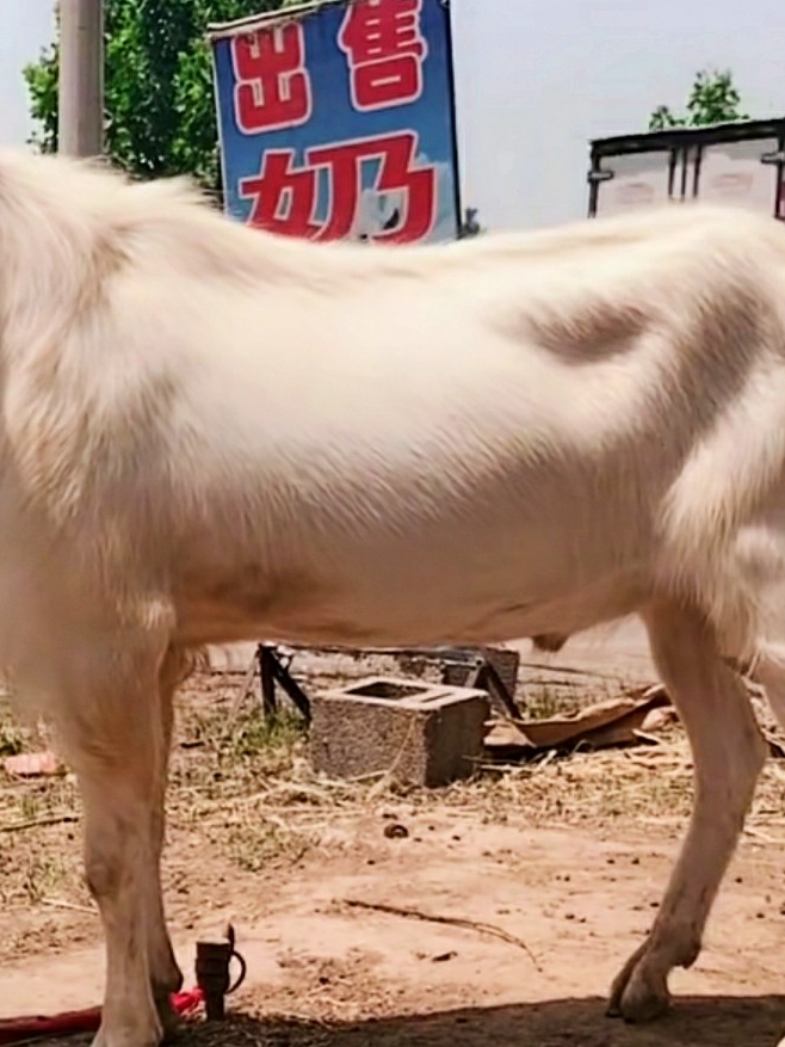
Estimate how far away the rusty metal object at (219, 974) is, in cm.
377.3
